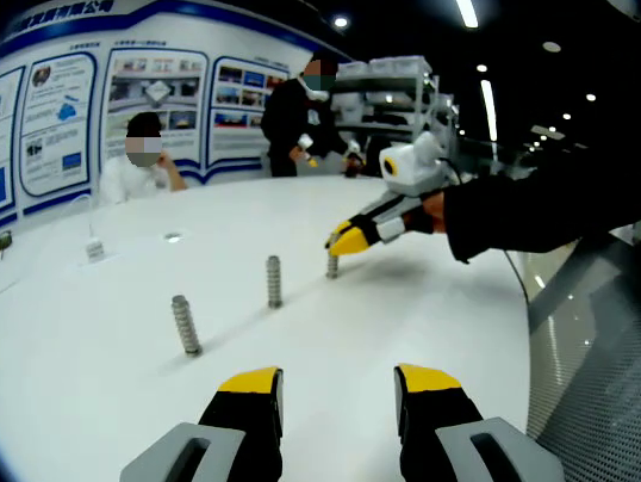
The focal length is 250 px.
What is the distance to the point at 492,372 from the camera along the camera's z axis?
171mm

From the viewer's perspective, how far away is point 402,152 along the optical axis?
0.956 feet

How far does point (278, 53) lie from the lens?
2233 millimetres

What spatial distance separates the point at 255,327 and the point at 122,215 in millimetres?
671

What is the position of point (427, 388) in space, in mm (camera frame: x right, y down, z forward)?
(39, 55, 77)

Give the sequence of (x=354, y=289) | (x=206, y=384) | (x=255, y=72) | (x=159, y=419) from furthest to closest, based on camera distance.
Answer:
(x=255, y=72), (x=354, y=289), (x=206, y=384), (x=159, y=419)

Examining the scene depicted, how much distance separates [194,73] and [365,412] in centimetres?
248.6

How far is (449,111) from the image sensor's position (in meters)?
2.98

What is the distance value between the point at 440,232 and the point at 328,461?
31.5 cm

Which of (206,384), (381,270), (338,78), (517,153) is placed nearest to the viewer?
(206,384)

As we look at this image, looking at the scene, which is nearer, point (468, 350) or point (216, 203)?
point (468, 350)

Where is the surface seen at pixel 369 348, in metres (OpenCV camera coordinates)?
(0.045, 0.099, 0.213)

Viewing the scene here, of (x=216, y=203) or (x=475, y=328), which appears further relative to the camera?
(x=216, y=203)

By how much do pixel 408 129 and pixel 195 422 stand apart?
8.271 feet

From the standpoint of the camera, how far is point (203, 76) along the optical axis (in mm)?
1743

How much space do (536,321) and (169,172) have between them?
4.848ft

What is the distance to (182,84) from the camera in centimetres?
162.8

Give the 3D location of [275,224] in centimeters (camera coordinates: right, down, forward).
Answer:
(-9.8, -3.5, 54.8)

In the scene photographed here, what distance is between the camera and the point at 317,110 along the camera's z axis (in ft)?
4.52

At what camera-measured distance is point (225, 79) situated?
192.5 centimetres

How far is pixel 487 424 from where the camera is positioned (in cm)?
4.7

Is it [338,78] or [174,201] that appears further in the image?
[338,78]

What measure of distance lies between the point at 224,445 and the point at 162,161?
4.561 feet
